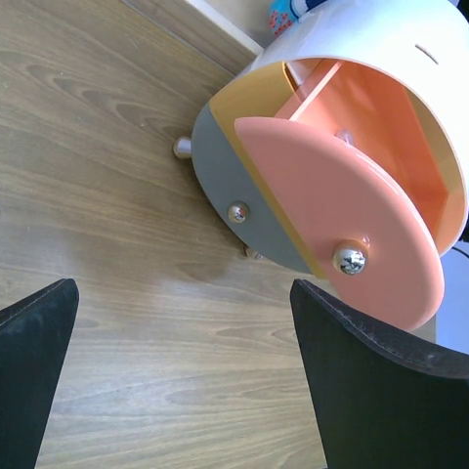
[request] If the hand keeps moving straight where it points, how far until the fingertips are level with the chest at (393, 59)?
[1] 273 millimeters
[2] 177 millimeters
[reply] [2] 177 millimeters
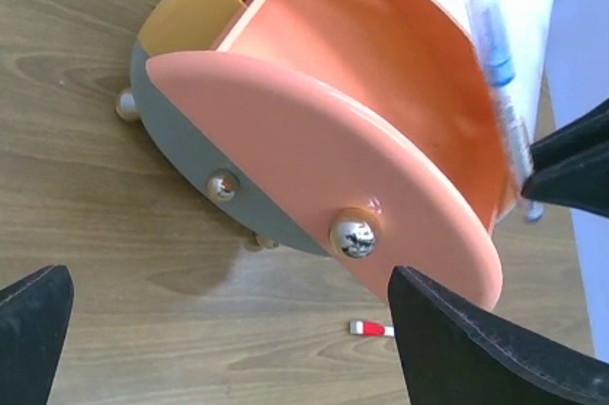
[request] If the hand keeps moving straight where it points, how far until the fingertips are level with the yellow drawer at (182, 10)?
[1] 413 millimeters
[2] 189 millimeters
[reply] [2] 189 millimeters
